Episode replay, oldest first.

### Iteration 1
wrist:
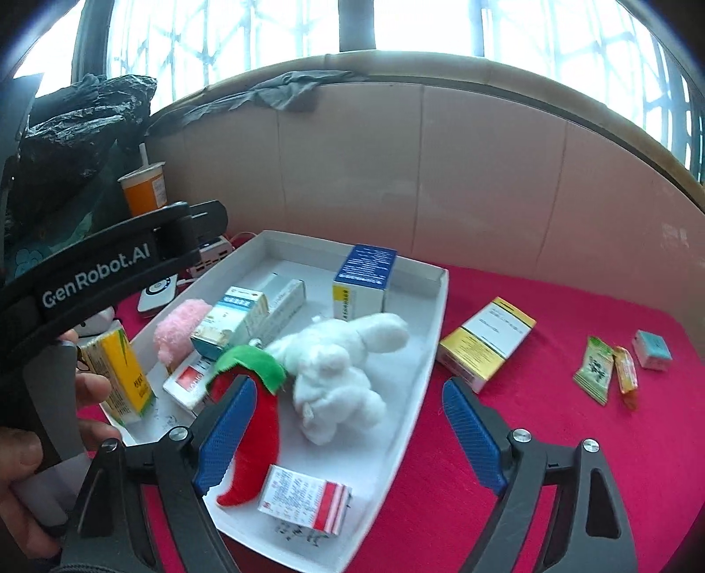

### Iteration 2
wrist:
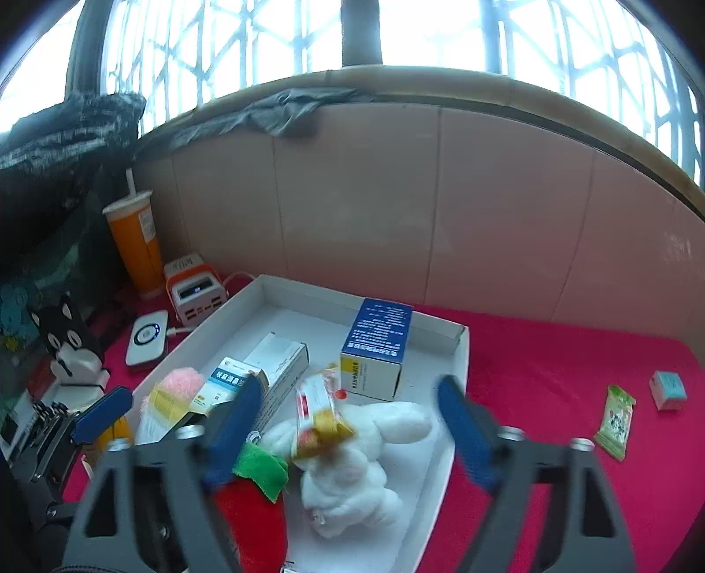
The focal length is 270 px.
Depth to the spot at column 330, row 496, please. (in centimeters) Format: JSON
{"answer_cm": 12.2}
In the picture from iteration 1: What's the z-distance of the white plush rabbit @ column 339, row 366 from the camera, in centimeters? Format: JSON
{"answer_cm": 16.7}
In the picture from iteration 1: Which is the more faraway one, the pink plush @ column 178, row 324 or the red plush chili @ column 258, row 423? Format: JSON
{"answer": "pink plush"}
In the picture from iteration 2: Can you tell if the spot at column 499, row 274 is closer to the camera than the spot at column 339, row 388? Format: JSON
{"answer": false}
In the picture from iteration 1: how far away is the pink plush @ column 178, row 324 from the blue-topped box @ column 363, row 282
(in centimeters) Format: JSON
{"answer_cm": 17.0}
